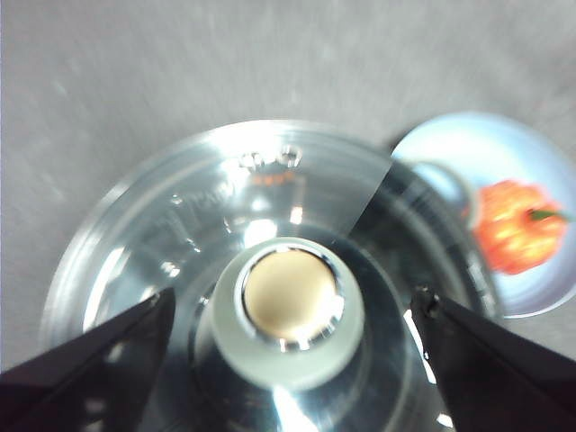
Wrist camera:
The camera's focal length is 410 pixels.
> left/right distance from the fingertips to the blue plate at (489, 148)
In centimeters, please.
Right: 20.6 centimeters.
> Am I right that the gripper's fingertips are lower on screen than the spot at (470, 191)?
Yes.
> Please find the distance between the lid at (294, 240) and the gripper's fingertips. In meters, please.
~0.064 meters.
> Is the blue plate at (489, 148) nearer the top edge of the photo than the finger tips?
Yes.
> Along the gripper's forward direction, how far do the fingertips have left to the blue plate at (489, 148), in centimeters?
~33.2 centimeters.
